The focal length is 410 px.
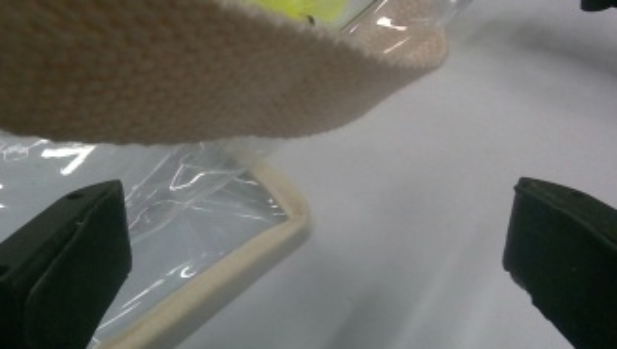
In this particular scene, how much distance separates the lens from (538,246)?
0.277 ft

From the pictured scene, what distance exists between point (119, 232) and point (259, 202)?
10.2cm

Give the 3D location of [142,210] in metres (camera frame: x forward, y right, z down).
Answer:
(0.168, -0.070, 0.015)

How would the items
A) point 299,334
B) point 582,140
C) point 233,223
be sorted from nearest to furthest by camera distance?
1. point 299,334
2. point 233,223
3. point 582,140

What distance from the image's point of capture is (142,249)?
0.157m

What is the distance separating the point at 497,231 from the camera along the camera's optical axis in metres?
0.209

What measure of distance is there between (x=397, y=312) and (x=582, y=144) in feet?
0.655

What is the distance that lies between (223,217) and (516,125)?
0.210 metres

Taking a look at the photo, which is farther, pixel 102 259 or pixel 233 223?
pixel 233 223

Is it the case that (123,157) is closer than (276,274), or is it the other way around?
(276,274)

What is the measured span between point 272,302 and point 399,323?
50mm

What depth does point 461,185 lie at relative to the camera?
0.747 feet

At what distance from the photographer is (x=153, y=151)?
0.192 meters

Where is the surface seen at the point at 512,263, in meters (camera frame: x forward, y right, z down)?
(0.093, 0.044, 0.019)

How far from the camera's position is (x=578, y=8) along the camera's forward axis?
0.481 metres

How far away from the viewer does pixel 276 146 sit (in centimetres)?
21.9

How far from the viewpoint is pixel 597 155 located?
0.276 metres

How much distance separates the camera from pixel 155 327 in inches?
5.13

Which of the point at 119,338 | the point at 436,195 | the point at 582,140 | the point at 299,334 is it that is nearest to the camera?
the point at 119,338

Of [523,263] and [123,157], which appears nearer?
[523,263]

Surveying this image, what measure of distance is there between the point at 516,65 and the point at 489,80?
4.5 centimetres

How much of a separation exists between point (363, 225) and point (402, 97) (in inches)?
4.70

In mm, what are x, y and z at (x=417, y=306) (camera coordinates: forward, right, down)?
(169, 44, 53)
